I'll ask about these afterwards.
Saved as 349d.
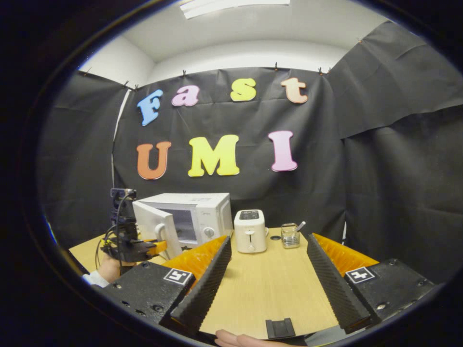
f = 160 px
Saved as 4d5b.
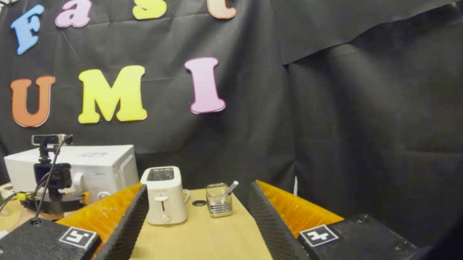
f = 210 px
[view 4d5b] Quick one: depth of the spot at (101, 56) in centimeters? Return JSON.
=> {"estimate_cm": 84.3}
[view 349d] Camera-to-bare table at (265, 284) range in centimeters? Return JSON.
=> {"estimate_cm": 36.2}
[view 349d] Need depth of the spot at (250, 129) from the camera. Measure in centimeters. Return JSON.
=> {"estimate_cm": 103.6}
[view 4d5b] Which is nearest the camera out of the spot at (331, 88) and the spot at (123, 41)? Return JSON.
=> {"estimate": "spot at (331, 88)"}
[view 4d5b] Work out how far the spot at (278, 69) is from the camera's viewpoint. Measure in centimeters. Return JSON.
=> {"estimate_cm": 103.0}
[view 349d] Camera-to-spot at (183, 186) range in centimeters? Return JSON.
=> {"estimate_cm": 109.2}
